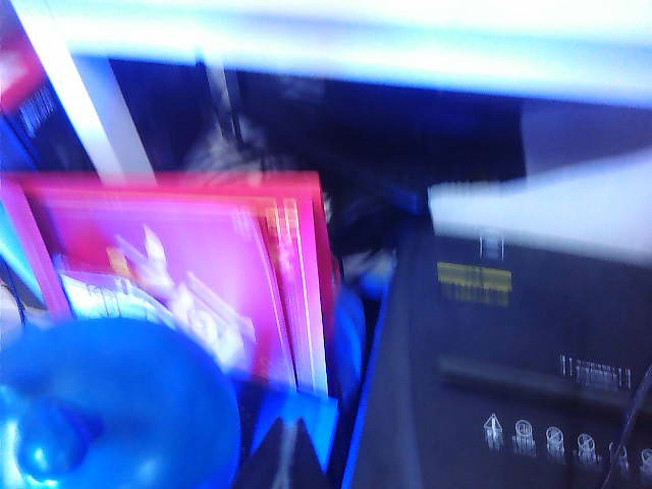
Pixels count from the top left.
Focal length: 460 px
* **sensor-to-point (181,351) distance (inches):** 12.8
* **Distance (point (181,351), point (390,110)) (inches):** 19.0
* **less depth (point (390,110) vs point (203,117)):** point (390,110)
* **point (327,272)/point (610,78) closer to camera:** point (610,78)
* **point (203,117) to point (137,183) dist (inches):** 14.8
